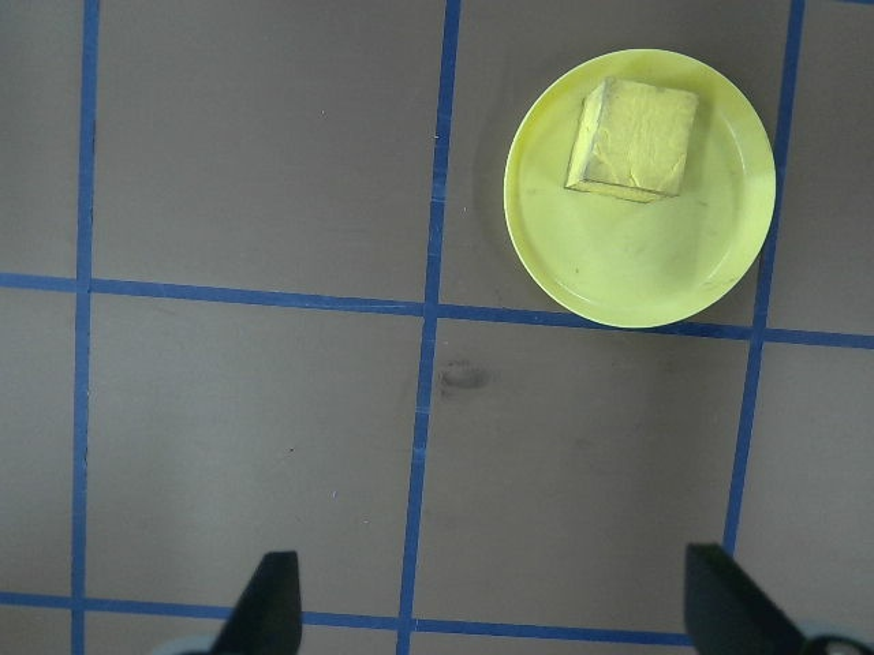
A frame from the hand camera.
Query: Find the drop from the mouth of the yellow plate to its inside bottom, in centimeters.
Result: 1.8
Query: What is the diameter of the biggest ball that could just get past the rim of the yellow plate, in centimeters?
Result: 17.5
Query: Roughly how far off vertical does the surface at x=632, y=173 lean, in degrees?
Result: 89
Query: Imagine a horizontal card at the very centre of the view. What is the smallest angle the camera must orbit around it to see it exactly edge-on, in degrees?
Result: 83
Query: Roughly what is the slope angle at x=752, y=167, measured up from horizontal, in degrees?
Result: 36
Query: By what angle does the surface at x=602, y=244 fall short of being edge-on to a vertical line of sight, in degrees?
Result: 88
